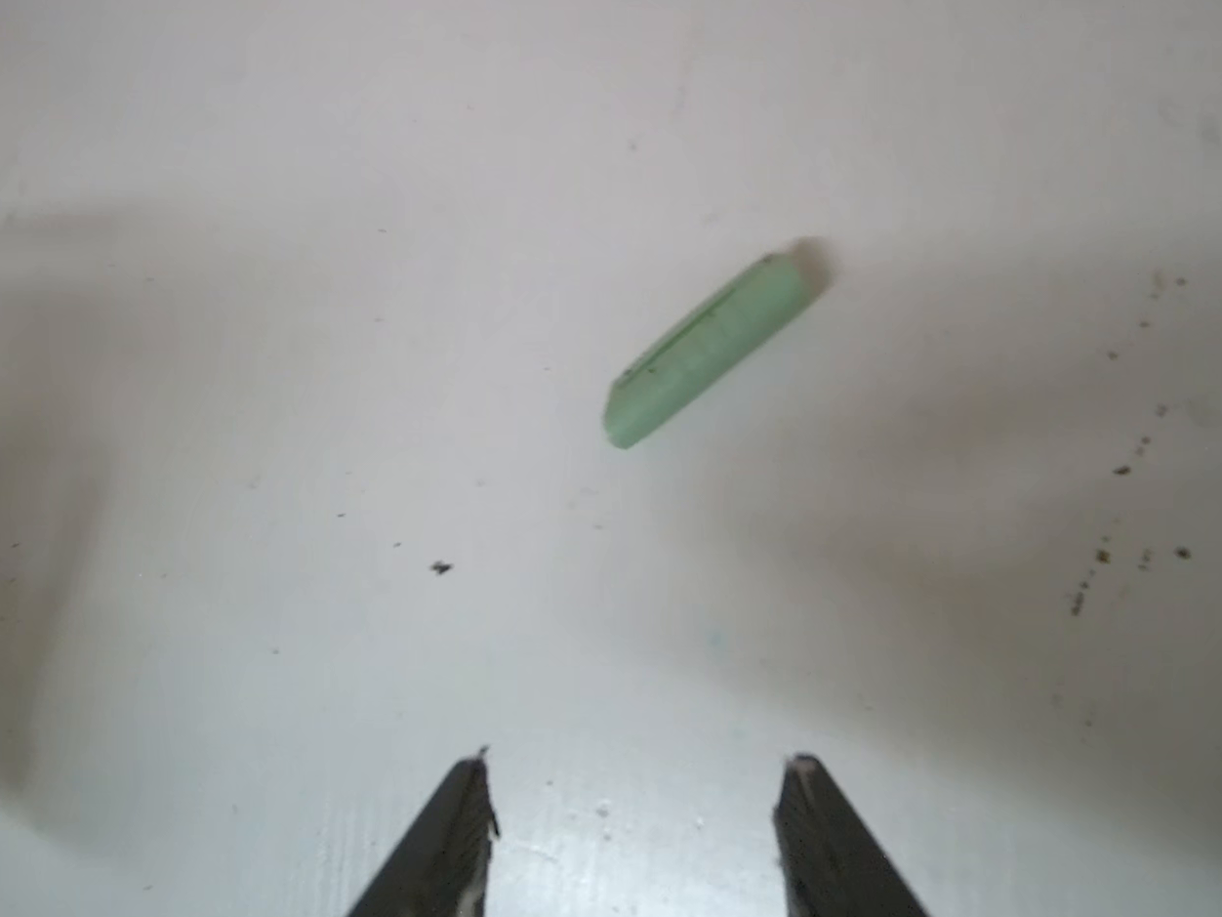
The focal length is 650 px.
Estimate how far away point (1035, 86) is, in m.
0.14
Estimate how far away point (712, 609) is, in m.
0.16
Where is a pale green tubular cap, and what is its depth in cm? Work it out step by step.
Pixel: (763, 299)
Edges: (605, 426), (801, 268)
Apparent size = √((801 - 605)² + (426 - 268)²) = 252 px
Real size ≈ 6.1 cm
Depth = focal length · real size / apparent size = 650 · 6.1 / 252 = 15.7 cm
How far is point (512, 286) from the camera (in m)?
0.20
